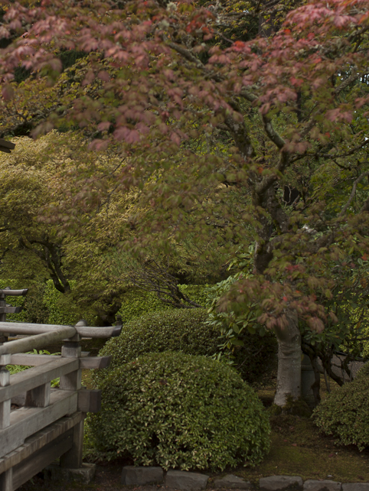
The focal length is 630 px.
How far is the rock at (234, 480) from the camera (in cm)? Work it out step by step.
Edges: (213, 481), (250, 483)
Physical size ~ 35.1 cm
Size in the image = sqrt((250 - 213)**2 + (483 - 481)**2) = 37 px
Depth = focal length * physical size / size in the image = 630 * 35.1 / 37 = 597.6 cm
